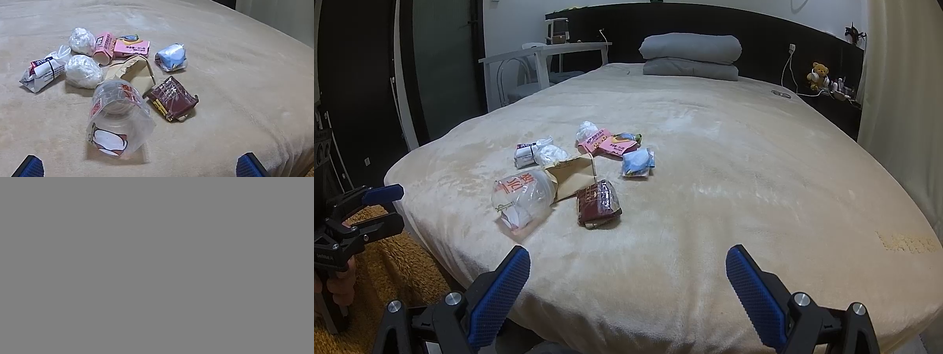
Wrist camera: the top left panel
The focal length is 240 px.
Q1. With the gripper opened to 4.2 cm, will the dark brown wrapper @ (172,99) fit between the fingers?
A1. no

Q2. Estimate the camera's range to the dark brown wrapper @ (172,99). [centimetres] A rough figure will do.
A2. It's about 34 cm away.

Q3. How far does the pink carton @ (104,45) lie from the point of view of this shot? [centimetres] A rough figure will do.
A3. Maybe 42 cm.

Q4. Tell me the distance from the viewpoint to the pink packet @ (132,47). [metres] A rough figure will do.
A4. Looks like 0.44 m.

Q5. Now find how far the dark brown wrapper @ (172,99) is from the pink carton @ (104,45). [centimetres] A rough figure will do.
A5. About 16 cm, straight-line.

